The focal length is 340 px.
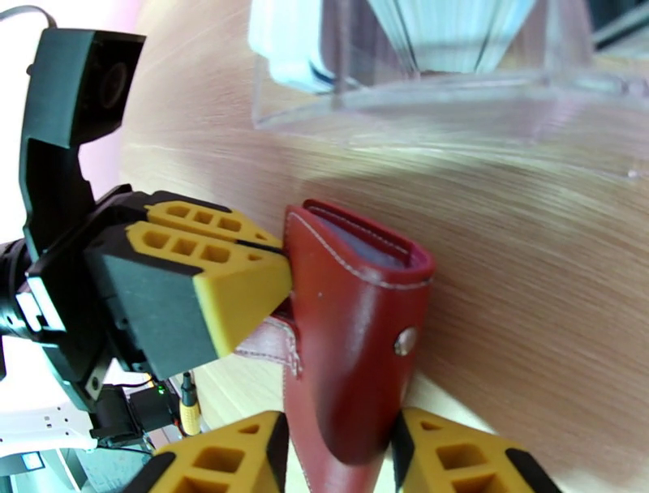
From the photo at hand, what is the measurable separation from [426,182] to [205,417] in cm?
34.2

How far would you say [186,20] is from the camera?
206mm

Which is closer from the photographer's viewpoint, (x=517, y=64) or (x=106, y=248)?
(x=517, y=64)

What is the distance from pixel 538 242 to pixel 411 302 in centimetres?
3.6

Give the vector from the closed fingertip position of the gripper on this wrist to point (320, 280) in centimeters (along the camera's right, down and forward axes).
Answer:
(-0.7, -4.2, 0.6)

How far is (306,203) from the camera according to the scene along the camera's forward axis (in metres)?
0.120

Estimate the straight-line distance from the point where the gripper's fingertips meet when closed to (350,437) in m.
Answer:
0.005

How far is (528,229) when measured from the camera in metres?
0.074

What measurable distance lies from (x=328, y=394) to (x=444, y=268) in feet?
0.160

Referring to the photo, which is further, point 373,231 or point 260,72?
point 260,72

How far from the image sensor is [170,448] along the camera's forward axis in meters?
0.062

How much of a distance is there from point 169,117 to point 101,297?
0.653 ft

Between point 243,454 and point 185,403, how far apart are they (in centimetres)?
29.6

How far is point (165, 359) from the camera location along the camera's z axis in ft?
0.373

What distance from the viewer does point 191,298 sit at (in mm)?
100

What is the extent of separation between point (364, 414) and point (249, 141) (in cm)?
13.1

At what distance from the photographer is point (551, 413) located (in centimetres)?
7.3

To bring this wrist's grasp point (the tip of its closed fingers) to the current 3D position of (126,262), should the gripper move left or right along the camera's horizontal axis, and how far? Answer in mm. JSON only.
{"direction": "left", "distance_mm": 68}

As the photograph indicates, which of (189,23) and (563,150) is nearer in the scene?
(563,150)

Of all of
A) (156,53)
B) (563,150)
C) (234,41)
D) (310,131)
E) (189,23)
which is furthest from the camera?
(156,53)

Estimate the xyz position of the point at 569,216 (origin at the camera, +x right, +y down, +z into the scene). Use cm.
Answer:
(5.5, -0.9, 6.5)

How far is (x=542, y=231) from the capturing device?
0.071 m

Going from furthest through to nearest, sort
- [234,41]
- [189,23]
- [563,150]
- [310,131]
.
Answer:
[189,23] → [234,41] → [310,131] → [563,150]

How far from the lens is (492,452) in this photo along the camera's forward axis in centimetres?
6.0

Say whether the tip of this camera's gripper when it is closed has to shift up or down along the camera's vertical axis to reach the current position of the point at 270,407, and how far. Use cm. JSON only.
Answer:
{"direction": "down", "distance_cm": 4.4}

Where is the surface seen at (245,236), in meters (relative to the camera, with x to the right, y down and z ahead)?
(-0.034, -0.007, 0.127)

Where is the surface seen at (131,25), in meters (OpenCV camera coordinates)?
(-0.379, -0.423, 0.418)
